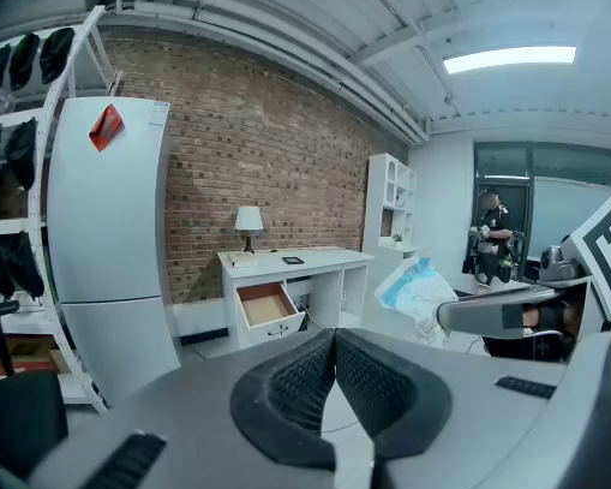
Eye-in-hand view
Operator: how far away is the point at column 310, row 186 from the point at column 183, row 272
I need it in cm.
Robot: 135.6 centimeters
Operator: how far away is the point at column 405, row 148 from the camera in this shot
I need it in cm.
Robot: 271.4 centimeters
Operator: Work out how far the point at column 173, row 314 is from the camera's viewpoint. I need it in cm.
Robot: 117.7 centimeters
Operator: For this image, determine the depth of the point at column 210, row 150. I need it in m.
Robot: 1.222 meters
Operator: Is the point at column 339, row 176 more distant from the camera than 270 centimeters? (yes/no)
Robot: No
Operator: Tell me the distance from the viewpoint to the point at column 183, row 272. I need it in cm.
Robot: 126.4 centimeters
